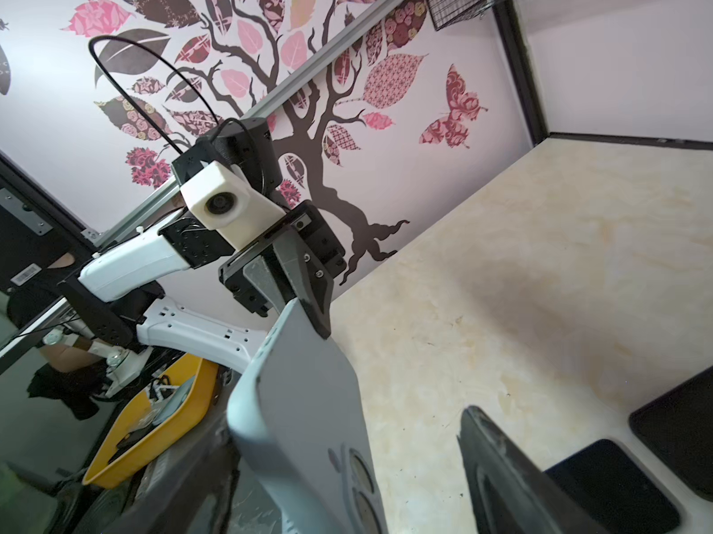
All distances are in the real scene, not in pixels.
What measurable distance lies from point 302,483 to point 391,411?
0.425 m

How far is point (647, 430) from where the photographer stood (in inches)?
11.97

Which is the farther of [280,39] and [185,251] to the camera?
[280,39]

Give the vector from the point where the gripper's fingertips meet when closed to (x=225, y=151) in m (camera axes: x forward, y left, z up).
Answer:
(0.174, 0.118, 0.147)

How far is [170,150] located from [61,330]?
58.0 centimetres

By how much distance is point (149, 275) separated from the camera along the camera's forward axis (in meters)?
0.391

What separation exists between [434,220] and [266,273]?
2.261 feet

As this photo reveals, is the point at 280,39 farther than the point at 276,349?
Yes

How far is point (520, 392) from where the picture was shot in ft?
1.282

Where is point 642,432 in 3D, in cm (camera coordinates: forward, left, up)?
(30.5, -27.6, -15.0)

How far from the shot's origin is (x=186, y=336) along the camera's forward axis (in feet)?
1.520

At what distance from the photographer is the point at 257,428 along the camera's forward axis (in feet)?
0.265

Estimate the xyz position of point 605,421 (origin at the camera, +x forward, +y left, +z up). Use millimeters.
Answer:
(328, -260, -151)

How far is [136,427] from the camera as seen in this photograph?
844 mm

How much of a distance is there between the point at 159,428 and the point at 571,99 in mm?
1168

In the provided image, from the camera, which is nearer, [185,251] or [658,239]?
[185,251]

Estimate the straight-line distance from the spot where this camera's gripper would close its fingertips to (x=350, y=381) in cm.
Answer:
10.4

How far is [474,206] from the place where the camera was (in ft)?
2.368

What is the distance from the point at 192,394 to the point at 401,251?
0.598 metres

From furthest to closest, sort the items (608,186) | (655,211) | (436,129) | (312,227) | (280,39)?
(436,129)
(280,39)
(608,186)
(655,211)
(312,227)

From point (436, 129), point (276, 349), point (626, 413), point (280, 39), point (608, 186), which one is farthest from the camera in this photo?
point (436, 129)

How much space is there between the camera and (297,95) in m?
0.643

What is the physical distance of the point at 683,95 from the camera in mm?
497

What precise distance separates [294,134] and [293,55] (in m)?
0.146

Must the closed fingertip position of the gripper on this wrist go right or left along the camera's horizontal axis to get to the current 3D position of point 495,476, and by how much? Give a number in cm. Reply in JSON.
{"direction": "right", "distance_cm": 3.8}

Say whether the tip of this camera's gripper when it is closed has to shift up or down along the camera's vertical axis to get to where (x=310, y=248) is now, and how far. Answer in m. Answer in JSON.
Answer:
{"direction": "up", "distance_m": 0.062}

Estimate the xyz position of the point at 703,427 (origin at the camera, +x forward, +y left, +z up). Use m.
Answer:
(0.286, -0.313, -0.135)
